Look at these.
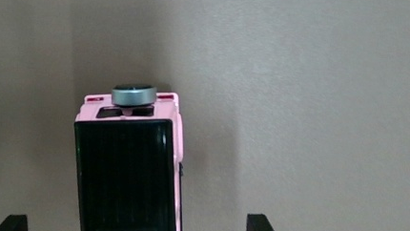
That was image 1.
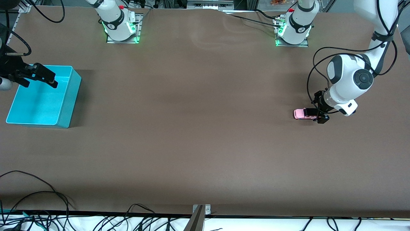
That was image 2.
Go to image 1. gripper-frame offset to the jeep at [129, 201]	Left: 0.1 inches, then up: 0.4 inches, then back: 0.1 inches
